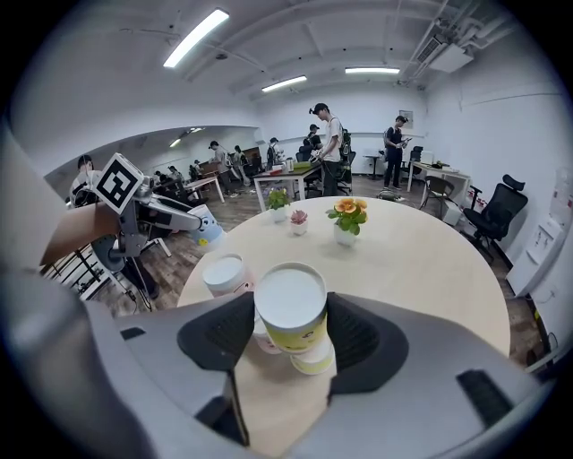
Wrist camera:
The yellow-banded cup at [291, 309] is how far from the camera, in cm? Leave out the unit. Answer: 9
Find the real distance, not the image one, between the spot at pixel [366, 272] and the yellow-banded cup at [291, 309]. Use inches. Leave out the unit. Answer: 11
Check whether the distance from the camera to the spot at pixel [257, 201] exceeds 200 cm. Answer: yes
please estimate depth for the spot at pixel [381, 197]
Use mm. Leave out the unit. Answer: 2073
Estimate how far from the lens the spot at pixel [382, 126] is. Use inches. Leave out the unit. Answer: 119
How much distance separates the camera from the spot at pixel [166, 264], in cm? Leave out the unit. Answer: 157
